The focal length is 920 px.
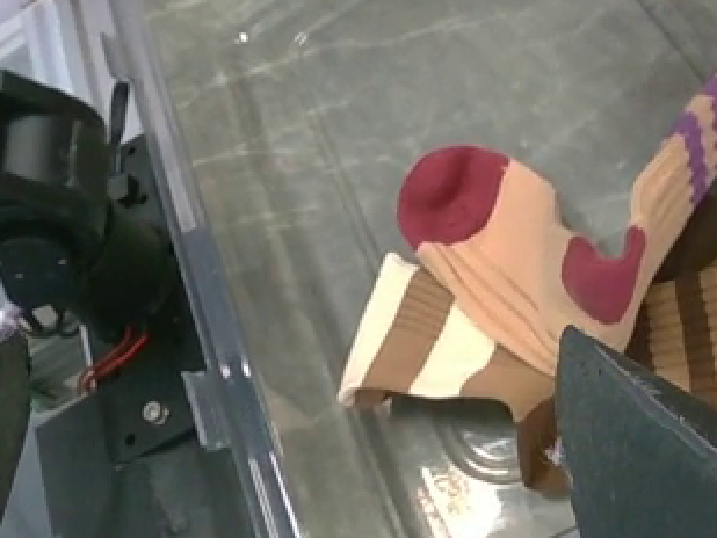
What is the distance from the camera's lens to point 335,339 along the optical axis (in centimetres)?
45.5

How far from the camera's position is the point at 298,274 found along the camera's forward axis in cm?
48.0

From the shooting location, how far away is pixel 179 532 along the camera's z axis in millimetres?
440

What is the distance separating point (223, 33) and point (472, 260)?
25.7cm

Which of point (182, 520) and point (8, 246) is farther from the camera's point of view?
point (182, 520)

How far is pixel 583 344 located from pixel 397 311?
0.28 meters

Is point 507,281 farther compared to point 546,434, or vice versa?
point 507,281

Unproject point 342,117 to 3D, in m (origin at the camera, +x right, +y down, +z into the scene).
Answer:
(-0.010, -0.086, 0.514)

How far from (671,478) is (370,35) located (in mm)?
459

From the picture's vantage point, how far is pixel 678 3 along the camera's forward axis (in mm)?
457

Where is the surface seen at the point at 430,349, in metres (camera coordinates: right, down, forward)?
(0.031, 0.035, 0.402)

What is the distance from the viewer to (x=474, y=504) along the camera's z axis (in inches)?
15.53

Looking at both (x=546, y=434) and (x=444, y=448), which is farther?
(x=444, y=448)

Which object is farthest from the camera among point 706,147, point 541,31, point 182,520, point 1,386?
point 541,31

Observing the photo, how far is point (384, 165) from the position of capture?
488 mm

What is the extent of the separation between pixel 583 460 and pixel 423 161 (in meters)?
0.32

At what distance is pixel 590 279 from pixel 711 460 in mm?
239

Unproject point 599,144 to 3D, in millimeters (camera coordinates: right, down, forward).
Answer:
(116, -60, 442)

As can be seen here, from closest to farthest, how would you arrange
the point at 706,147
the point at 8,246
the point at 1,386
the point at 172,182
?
the point at 1,386 < the point at 706,147 < the point at 8,246 < the point at 172,182

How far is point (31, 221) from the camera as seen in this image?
0.40 metres

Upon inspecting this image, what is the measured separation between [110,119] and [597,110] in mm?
302

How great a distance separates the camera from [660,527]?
10.5 centimetres

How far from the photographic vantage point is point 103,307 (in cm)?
47.0
